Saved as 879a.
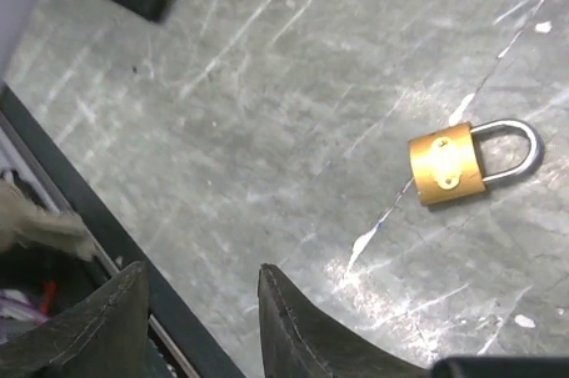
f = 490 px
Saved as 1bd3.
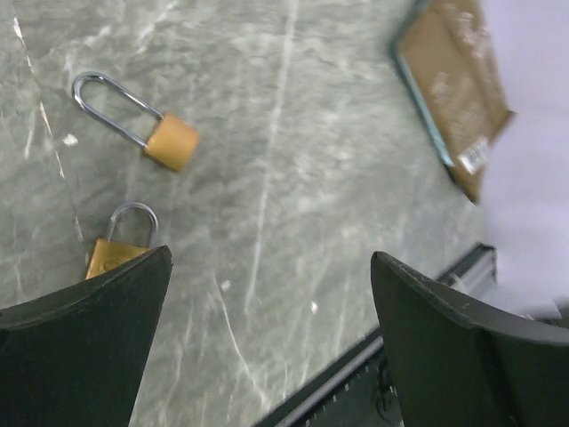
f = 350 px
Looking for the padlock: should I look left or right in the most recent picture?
left
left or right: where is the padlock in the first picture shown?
right
